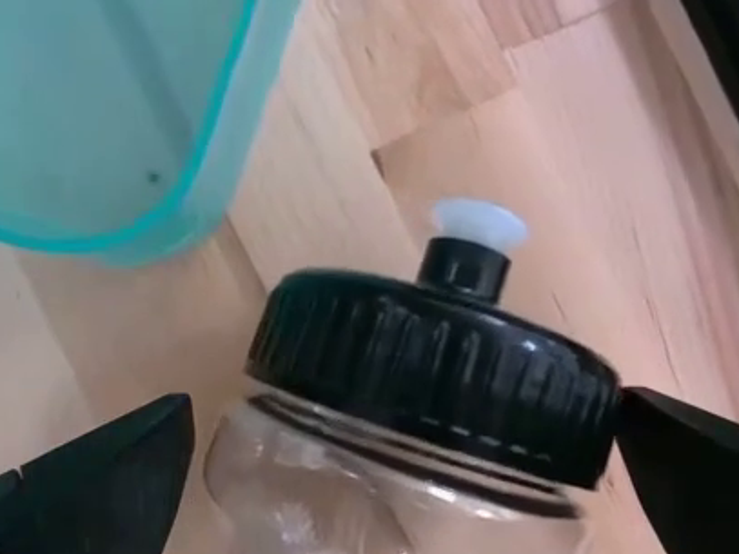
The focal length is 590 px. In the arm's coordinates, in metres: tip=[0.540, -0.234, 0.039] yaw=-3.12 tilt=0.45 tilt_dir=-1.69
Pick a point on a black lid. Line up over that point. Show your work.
Black lid: at (405, 353)
Going straight down, the gripper lands at: (422, 424)
Gap right in the image ≈ -0.005 m
Gap up in the image ≈ 0.013 m
Image right, in the arm's axes = (cos(yaw), sin(yaw)) = (cos(-3.12), sin(-3.12)) = (-1.000, -0.022)
Image up, in the arm's axes = (-sin(yaw), cos(yaw)) = (0.022, -1.000)
Move = gap right * image right + gap up * image up = -0.005 * (-1.000, -0.022) + 0.013 * (0.022, -1.000) = (0.005, -0.013) m
Goal = tip + move = (0.540, -0.234) + (0.005, -0.013) = (0.545, -0.247) m
Length of the move = sqrt(0.005^2 + (-0.013)^2) = 0.014 m
Lined up to begin with (within 0.02 m)? 0.014 < 0.02, so yes
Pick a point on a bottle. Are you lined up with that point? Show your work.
Bottle: at (409, 455)
Going straight down, the gripper lands at: (422, 424)
Gap right in the image ≈ -0.004 m
Gap up in the image ≈ -0.003 m
Image right, in the arm's axes = (cos(yaw), sin(yaw)) = (cos(-3.12), sin(-3.12)) = (-1.000, -0.022)
Image up, in the arm's axes = (-sin(yaw), cos(yaw)) = (0.022, -1.000)
Move = gap right * image right + gap up * image up = -0.004 * (-1.000, -0.022) + (-0.003) * (0.022, -1.000) = (0.004, 0.003) m
Goal = tip + move = (0.540, -0.234) + (0.004, 0.003) = (0.544, -0.231) m
Length of the move = sqrt(0.004^2 + 0.003^2) = 0.005 m
Lined up (within 0.02 m)? 0.005 < 0.02, so yes
